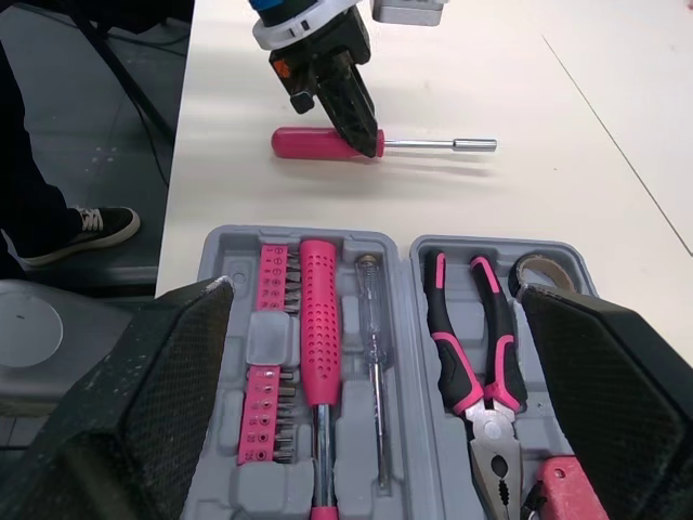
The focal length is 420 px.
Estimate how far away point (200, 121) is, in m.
0.344
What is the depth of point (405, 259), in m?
0.270
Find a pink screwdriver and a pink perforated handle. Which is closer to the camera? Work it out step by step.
Pink screwdriver: at (292, 141), depth ~ 32.4 cm
Pink perforated handle: at (321, 356), depth ~ 22.5 cm
Compare the depths: 22.5 < 32.4
Closer to the camera: pink perforated handle
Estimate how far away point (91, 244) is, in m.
1.000
